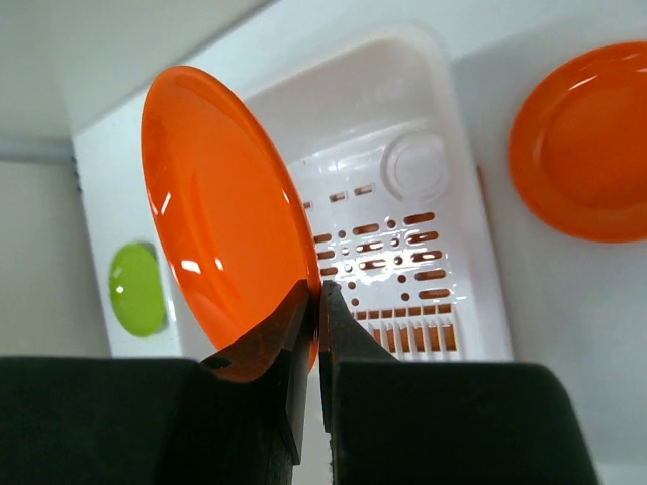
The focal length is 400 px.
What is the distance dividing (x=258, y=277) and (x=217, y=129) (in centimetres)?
7.1

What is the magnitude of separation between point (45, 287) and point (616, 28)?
2.851 feet

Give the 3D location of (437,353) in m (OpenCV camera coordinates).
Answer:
(0.099, 0.107, 0.375)

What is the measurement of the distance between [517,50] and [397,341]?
0.949 ft

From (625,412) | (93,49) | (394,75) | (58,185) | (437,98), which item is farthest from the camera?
(58,185)

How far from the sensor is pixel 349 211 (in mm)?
413

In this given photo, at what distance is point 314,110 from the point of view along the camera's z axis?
0.333m

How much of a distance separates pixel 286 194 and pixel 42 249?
0.764 metres

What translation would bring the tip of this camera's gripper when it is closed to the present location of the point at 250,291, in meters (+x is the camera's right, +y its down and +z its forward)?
(-0.036, 0.007, 0.053)

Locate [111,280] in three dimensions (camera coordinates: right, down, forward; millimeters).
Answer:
(-370, 68, 660)

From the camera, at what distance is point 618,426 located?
0.328 meters

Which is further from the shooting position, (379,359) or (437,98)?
(437,98)

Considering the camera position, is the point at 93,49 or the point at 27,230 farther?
the point at 27,230

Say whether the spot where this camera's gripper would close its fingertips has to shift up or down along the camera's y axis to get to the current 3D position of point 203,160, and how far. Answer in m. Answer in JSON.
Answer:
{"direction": "up", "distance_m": 0.056}

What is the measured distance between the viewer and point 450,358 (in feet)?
1.209

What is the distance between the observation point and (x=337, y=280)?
0.427m

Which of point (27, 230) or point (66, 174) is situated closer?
point (27, 230)

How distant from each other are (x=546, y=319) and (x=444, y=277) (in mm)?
95

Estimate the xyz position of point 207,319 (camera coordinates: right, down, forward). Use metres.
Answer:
(-0.072, 0.046, 0.229)

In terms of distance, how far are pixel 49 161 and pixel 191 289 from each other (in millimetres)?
714

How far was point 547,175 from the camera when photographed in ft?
1.104

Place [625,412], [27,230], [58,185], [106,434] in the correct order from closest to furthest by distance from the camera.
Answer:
[106,434]
[625,412]
[27,230]
[58,185]

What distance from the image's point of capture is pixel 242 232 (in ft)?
0.622

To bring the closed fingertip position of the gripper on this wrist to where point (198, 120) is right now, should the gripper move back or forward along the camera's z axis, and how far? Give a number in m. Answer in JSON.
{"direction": "forward", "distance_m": 0.023}

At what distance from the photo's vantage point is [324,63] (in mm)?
258

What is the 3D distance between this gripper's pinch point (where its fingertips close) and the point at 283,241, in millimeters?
30

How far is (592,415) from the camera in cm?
33.6
